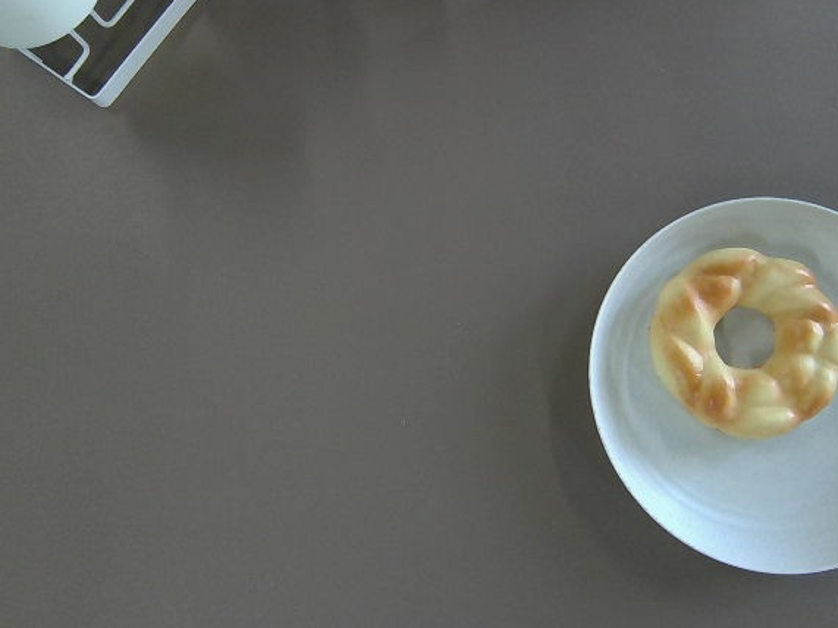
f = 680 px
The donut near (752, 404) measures 97 millimetres across.
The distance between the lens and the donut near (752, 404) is 356 millimetres.
